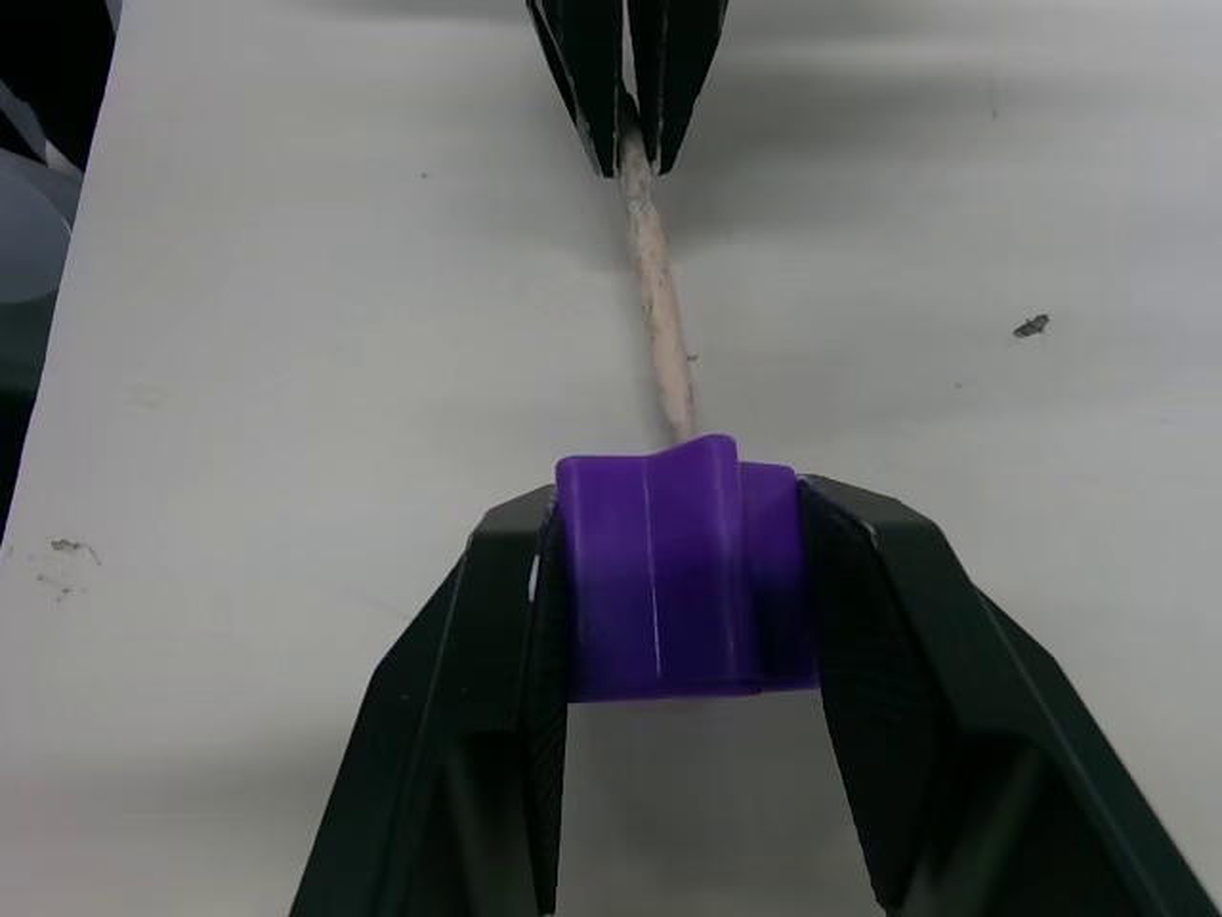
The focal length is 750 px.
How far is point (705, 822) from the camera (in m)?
0.089
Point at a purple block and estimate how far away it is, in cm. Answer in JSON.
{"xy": [678, 575], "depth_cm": 8.4}
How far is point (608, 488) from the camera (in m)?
0.088
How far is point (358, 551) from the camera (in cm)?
10.9
